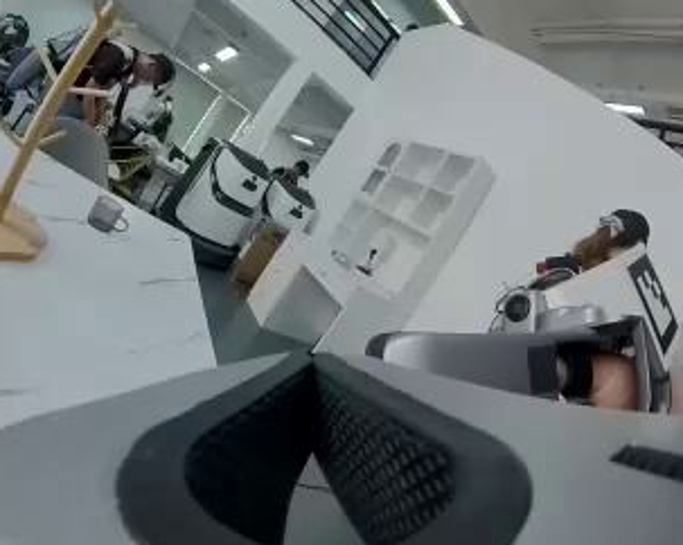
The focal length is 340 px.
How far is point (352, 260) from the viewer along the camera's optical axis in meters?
2.652

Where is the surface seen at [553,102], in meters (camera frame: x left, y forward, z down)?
(-1.590, 2.088, -1.156)

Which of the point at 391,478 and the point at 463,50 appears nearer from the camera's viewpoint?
the point at 391,478

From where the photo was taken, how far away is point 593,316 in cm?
15.6

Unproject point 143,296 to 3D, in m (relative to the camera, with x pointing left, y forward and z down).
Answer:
(0.302, 0.484, 0.048)

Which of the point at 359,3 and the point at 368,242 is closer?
the point at 368,242

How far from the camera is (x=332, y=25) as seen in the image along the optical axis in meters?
3.284

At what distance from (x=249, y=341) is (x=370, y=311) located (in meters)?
0.803

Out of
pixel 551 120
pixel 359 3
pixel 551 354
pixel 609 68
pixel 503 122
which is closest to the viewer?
pixel 551 354

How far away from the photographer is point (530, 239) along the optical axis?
198.7 cm

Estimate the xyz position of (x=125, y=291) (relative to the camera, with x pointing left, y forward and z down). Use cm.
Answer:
(31.8, 45.9, 4.1)

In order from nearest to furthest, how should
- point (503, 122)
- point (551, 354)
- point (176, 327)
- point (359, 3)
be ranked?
1. point (551, 354)
2. point (176, 327)
3. point (503, 122)
4. point (359, 3)

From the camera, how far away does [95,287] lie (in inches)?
16.19

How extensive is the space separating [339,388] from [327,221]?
321.1 centimetres

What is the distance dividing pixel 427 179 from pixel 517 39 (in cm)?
430.5

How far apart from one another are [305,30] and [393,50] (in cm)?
115.3

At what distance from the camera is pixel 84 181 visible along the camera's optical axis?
655mm

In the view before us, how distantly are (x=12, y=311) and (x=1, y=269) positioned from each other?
71 mm

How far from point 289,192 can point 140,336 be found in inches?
115.41

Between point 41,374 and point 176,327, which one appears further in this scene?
point 176,327

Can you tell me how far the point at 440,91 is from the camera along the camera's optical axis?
9.392 feet

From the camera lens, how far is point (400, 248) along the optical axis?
243.6cm

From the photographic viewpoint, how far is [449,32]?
119.89 inches
